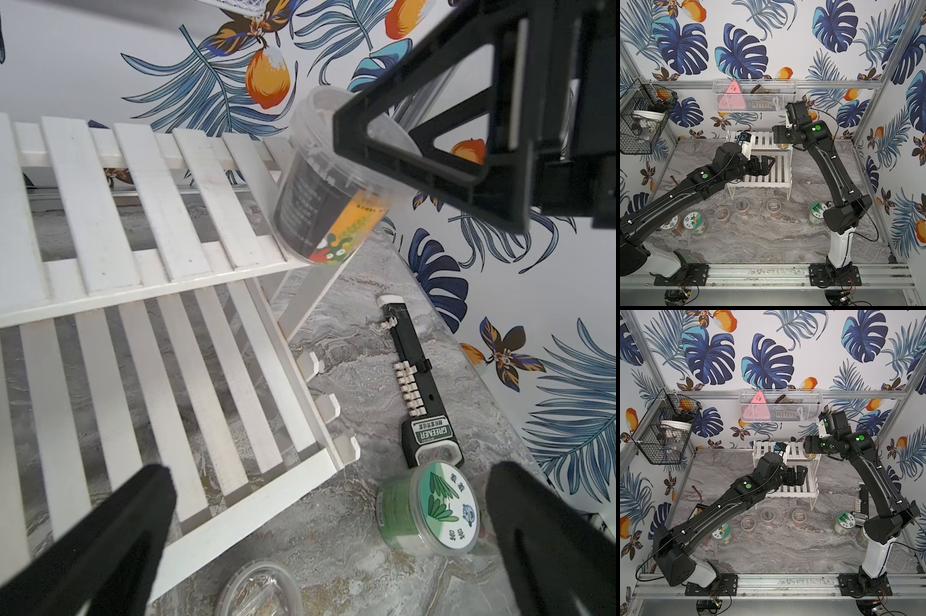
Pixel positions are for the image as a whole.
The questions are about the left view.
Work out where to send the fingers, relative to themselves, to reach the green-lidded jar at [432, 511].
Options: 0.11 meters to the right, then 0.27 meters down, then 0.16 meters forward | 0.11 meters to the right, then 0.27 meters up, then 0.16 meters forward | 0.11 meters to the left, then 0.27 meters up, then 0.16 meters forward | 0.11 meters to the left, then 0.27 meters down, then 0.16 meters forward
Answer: 0.11 meters to the right, then 0.27 meters down, then 0.16 meters forward
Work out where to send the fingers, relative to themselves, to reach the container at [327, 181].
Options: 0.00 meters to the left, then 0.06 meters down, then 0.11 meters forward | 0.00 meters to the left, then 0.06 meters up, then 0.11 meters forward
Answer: 0.00 meters to the left, then 0.06 meters up, then 0.11 meters forward
